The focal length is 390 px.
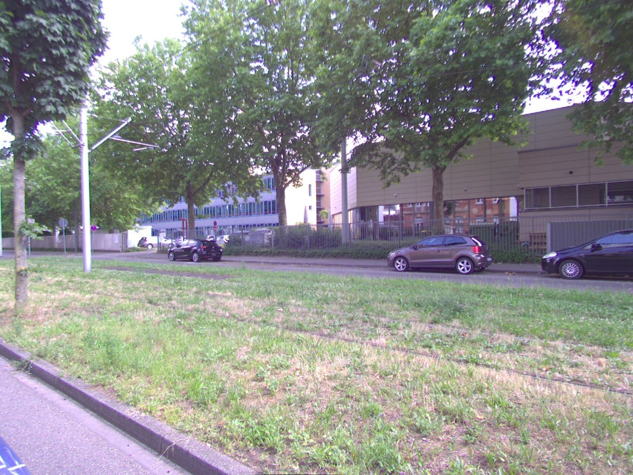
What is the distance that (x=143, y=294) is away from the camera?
9.77 m

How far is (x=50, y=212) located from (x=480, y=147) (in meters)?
46.2

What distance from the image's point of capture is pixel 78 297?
9.35 m

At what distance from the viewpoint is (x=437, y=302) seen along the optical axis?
7.31 meters

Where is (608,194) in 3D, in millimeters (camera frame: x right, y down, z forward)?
(15958, -2293, 22438)

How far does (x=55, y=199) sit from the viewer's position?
4036 cm

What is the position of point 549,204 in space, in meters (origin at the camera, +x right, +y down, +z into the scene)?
(13.32, -1.82, 23.29)

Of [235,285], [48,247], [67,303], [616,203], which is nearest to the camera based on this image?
[67,303]

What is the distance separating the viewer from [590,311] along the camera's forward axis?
22.4 ft

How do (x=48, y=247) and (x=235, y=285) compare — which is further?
(x=48, y=247)

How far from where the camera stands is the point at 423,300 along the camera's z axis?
7.37 meters

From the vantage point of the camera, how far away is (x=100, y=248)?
42.1m

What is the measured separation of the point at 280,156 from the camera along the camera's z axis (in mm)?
28053

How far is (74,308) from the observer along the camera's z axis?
773 centimetres

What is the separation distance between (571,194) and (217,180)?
2498 cm

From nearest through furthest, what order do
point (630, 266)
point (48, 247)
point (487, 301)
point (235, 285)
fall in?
point (487, 301) → point (235, 285) → point (630, 266) → point (48, 247)

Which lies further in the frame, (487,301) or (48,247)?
(48,247)

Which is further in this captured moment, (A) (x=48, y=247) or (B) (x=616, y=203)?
(A) (x=48, y=247)

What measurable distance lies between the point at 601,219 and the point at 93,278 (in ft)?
62.7

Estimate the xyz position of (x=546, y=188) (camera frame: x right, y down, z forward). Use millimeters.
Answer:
(13172, -2727, 23354)

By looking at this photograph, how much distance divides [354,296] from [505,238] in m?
15.5

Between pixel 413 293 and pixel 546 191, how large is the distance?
18.3 metres

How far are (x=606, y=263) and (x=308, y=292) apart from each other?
8.98 metres
